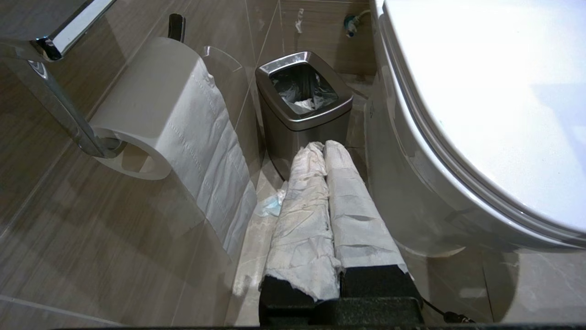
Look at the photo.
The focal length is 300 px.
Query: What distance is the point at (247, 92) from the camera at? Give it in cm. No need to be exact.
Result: approx. 69 cm
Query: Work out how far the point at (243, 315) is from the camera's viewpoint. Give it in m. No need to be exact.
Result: approx. 0.69 m
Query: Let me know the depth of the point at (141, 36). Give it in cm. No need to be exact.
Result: approx. 31 cm
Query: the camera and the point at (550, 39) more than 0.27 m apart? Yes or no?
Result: yes
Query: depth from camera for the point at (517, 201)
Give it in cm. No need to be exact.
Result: approx. 34 cm
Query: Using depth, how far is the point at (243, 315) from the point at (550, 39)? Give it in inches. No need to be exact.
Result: approx. 31 in
